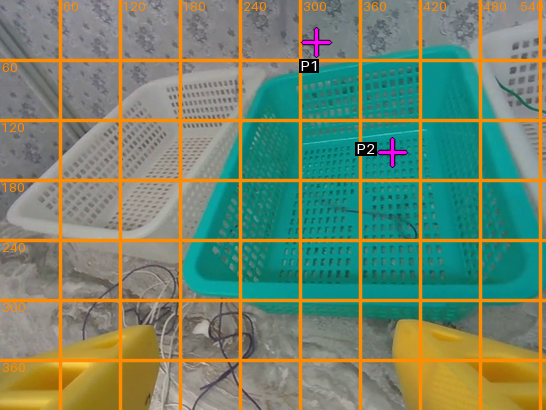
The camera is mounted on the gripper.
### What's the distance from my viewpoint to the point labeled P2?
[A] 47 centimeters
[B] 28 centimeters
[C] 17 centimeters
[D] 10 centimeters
A

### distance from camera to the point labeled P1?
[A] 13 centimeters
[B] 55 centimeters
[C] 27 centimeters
B

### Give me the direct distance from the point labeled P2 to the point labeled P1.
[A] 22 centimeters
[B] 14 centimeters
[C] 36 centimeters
A

